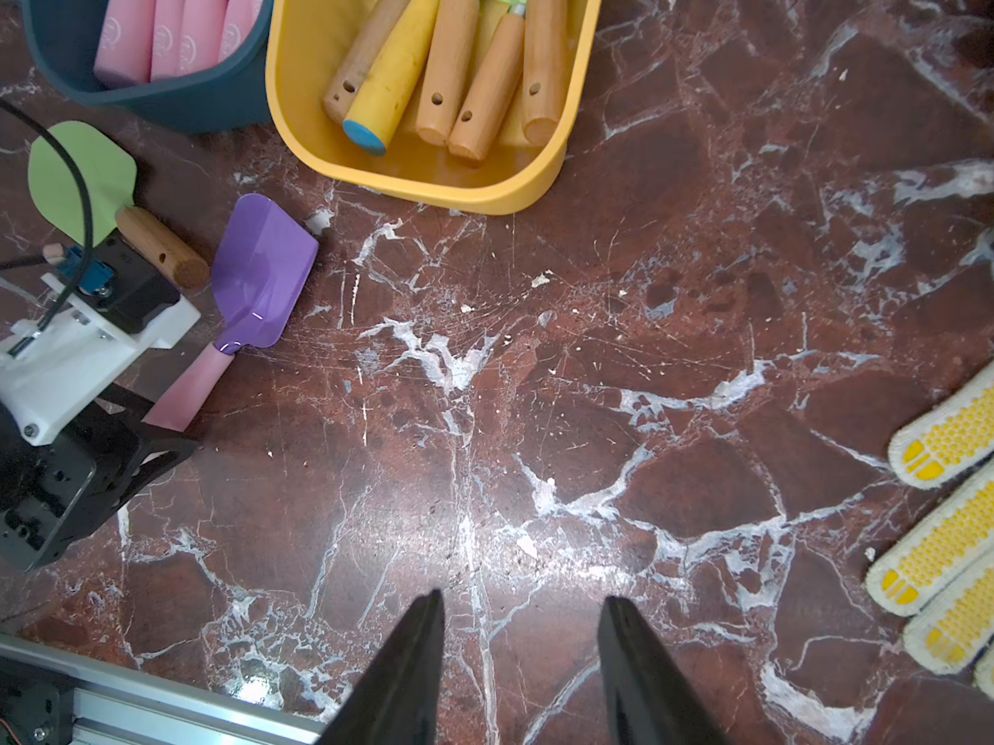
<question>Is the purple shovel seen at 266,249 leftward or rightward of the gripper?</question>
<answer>Left</answer>
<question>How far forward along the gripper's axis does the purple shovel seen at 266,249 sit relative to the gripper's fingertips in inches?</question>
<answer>8.7 inches</answer>
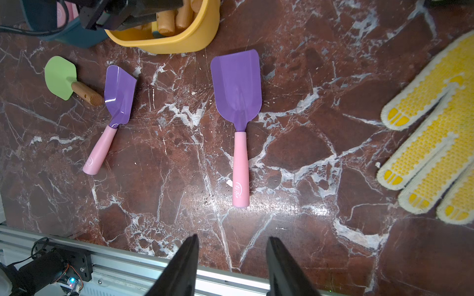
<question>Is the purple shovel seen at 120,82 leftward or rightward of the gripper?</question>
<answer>Left</answer>
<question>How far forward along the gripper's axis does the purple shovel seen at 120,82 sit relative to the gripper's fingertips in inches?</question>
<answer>9.8 inches</answer>
